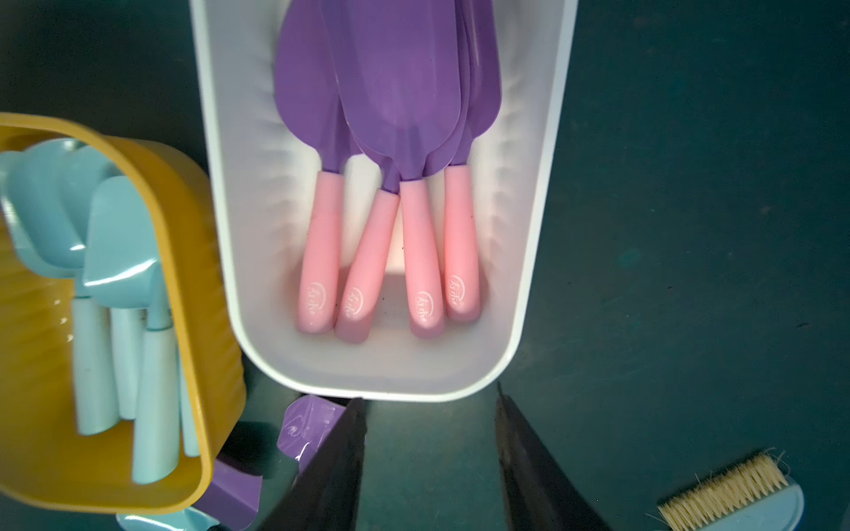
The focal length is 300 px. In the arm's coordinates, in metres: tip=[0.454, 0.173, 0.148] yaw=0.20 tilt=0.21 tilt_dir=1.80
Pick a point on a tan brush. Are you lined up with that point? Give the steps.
Tan brush: pixel (748, 496)
Spot straight below the gripper: (428, 291)
Gap right in the image ≈ 0.303 m
Gap up in the image ≈ -0.207 m
Image right, in the arm's axes = (cos(yaw), sin(yaw)) = (cos(0.20), sin(0.20)) = (0.980, 0.199)
Image up, in the arm's axes = (-sin(yaw), cos(yaw)) = (-0.199, 0.980)
Move = gap right × image right + gap up × image up = 0.303 × (0.980, 0.199) + (-0.207) × (-0.199, 0.980) = (0.338, -0.143) m
Target = tip + move = (0.454, 0.173) + (0.338, -0.143) = (0.792, 0.030) m
Length of the move = √(0.338² + (-0.143)²) = 0.367 m
Lined up (within 0.02 m)? 0.367 ≥ 0.02, so no
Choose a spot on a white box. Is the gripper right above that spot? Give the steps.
White box: pixel (264, 168)
Spot straight below the gripper: (428, 291)
Gap right in the image ≈ -0.096 m
Gap up in the image ≈ 0.072 m
Image right, in the arm's axes = (cos(yaw), sin(yaw)) = (cos(0.20), sin(0.20)) = (0.980, 0.199)
Image up, in the arm's axes = (-sin(yaw), cos(yaw)) = (-0.199, 0.980)
Move = gap right × image right + gap up × image up = -0.096 × (0.980, 0.199) + 0.072 × (-0.199, 0.980) = (-0.108, 0.051) m
Target = tip + move = (0.454, 0.173) + (-0.108, 0.051) = (0.346, 0.224) m
Length of the move = √((-0.108)² + 0.051²) = 0.119 m
Lined up (within 0.02 m)? 0.119 ≥ 0.02, so no
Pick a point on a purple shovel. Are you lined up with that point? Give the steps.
Purple shovel: pixel (305, 82)
Spot straight below the gripper: (428, 291)
Gap right in the image ≈ -0.072 m
Gap up in the image ≈ 0.118 m
Image right, in the arm's axes = (cos(yaw), sin(yaw)) = (cos(0.20), sin(0.20)) = (0.980, 0.199)
Image up, in the arm's axes = (-sin(yaw), cos(yaw)) = (-0.199, 0.980)
Move = gap right × image right + gap up × image up = -0.072 × (0.980, 0.199) + 0.118 × (-0.199, 0.980) = (-0.094, 0.101) m
Target = tip + move = (0.454, 0.173) + (-0.094, 0.101) = (0.360, 0.274) m
Length of the move = √((-0.094)² + 0.101²) = 0.138 m
Lined up (within 0.02 m)? 0.138 ≥ 0.02, so no
